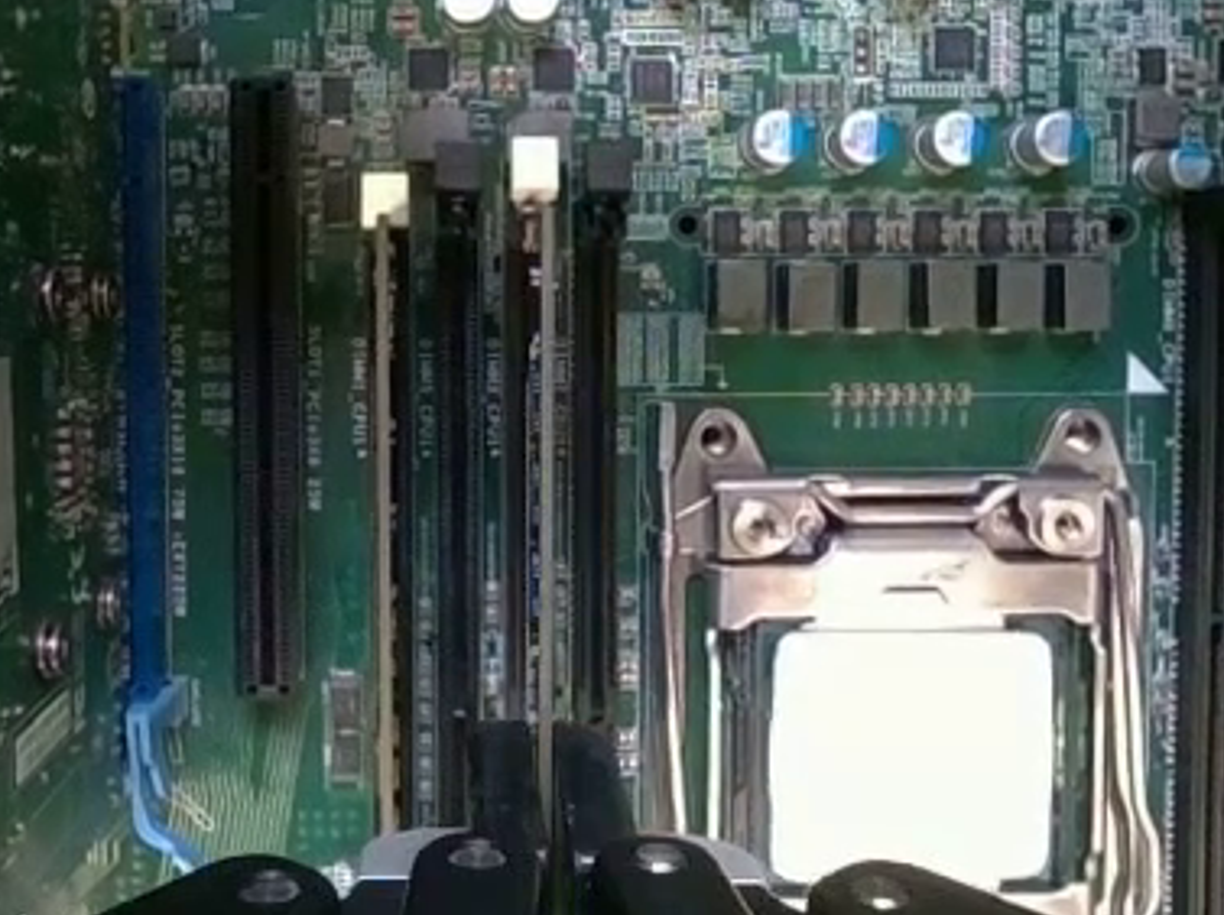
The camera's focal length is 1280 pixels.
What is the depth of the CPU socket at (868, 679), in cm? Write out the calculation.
Real size ~ 7.3 cm
Opposite edges: (660, 679), (1141, 679)
Size in pixels = 1141 - 660 = 481 px
Distance = focal length * real size / size in pixels = 1280 * 7.3 / 481 = 19.4 cm
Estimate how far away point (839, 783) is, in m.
0.190
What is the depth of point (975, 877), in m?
0.191
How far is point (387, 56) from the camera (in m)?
0.191
